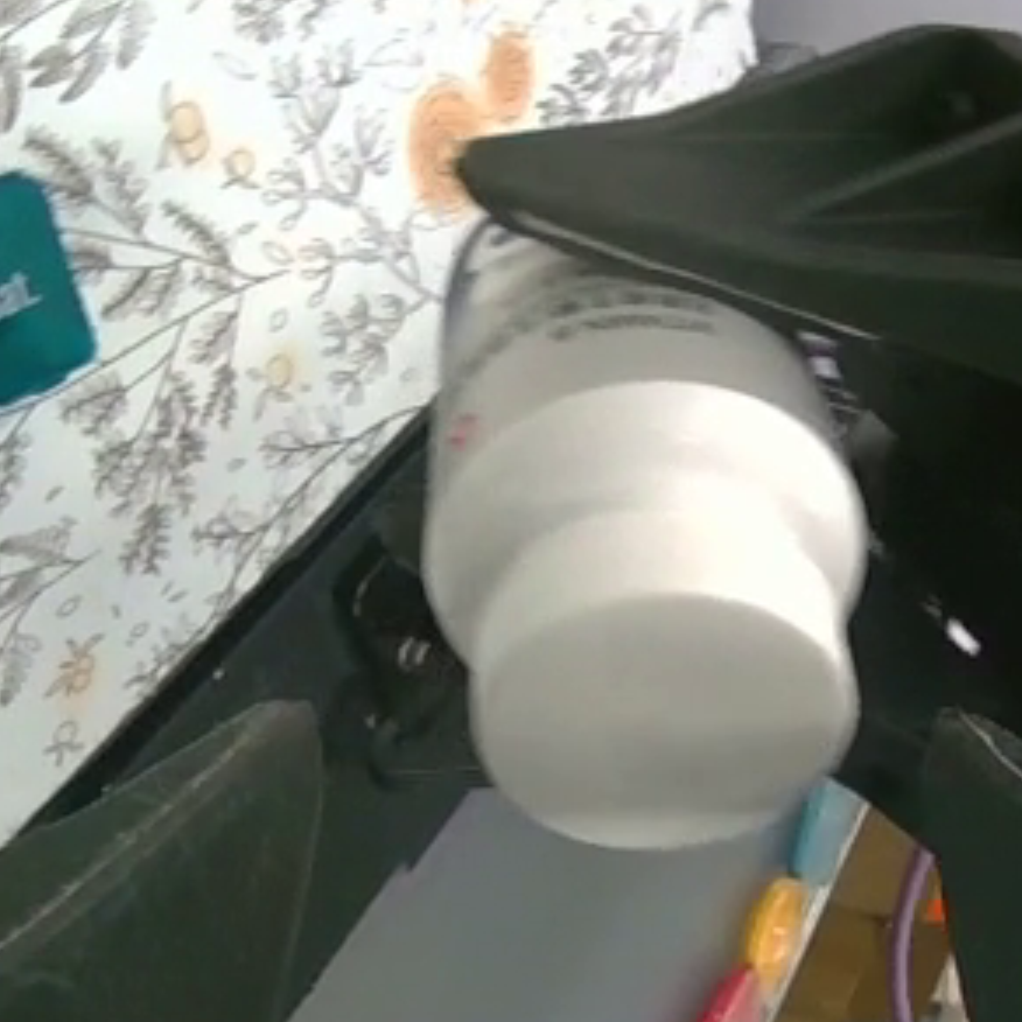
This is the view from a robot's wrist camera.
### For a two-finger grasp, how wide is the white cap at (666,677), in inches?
about 1.5in

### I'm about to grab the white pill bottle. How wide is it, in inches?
about 1.9in

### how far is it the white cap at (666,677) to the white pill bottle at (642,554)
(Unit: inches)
about 0.5in

